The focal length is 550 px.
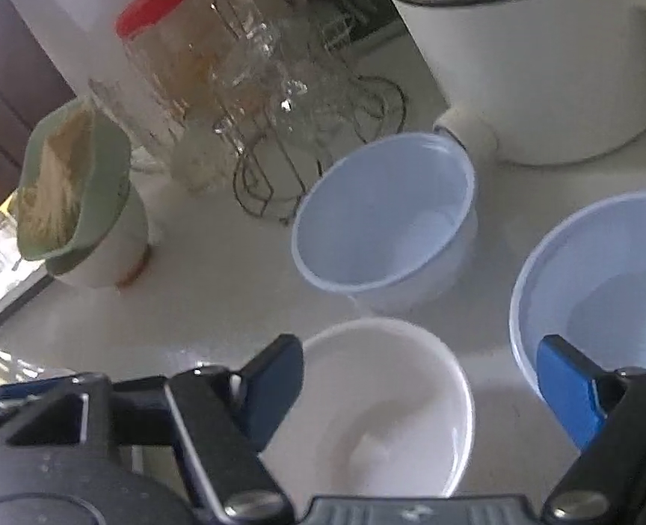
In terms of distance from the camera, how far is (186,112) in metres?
0.484

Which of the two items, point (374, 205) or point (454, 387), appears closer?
point (454, 387)

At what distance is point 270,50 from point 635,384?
0.996ft

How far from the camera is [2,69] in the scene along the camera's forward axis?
1.669 ft

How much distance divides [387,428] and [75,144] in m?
0.308

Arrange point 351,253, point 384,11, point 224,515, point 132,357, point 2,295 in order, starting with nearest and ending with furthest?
point 224,515 < point 351,253 < point 132,357 < point 384,11 < point 2,295

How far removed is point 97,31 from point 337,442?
51.3cm

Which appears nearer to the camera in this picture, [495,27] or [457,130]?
[495,27]

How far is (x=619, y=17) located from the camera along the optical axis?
234 millimetres

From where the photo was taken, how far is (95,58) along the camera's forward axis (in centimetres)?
57.5

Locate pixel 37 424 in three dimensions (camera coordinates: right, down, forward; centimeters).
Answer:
(-4.9, 2.8, 8.2)

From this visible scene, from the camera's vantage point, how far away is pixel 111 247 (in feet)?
1.471

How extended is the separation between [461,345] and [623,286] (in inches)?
3.64

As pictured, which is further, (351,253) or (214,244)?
(214,244)

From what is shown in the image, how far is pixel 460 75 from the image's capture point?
29.6 centimetres

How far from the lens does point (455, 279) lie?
31.2cm

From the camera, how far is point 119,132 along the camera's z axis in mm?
453

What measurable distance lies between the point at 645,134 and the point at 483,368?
18.1cm

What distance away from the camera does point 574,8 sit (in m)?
0.229

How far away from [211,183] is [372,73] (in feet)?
0.602

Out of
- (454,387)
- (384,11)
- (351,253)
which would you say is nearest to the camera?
(454,387)

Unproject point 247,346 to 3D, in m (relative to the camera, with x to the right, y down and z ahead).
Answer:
(-0.052, 0.058, 0.377)

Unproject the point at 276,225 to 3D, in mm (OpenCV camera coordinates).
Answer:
(-37, -29, 437)
